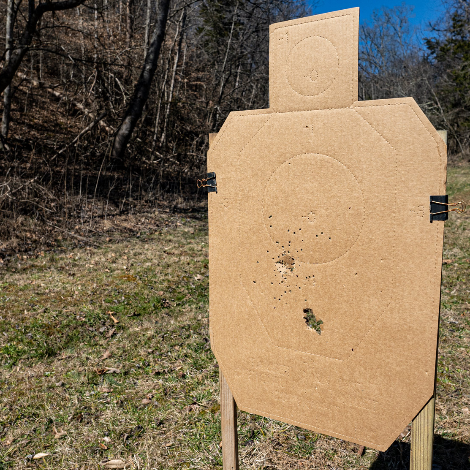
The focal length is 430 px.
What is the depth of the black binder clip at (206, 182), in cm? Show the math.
Opposite edges: (208, 172), (208, 192)
Real size ≈ 8.1 cm
Size in the image = 192 - 172 = 20 px
Distance = focal length * real size / size in the image = 430 * 8.1 / 20 = 174.2 cm
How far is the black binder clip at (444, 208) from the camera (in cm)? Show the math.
Opposite edges: (429, 207), (465, 207)
Real size ≈ 11.4 cm
Size in the image = 465 - 429 = 36 px
Distance = focal length * real size / size in the image = 430 * 11.4 / 36 = 136.2 cm
